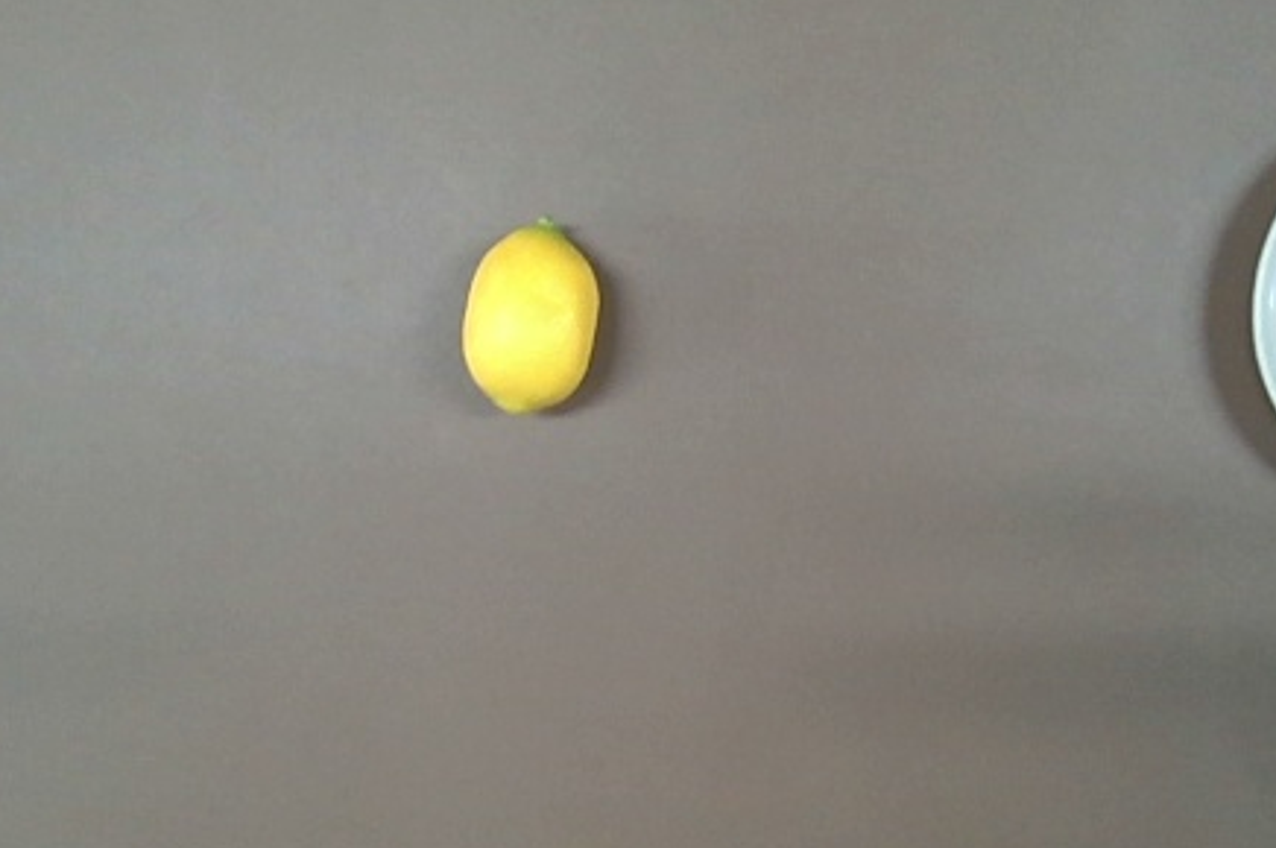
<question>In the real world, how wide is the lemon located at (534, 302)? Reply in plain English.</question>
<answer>To fit around the lemon located at (534, 302), the fingers should spread 6.1cm.</answer>
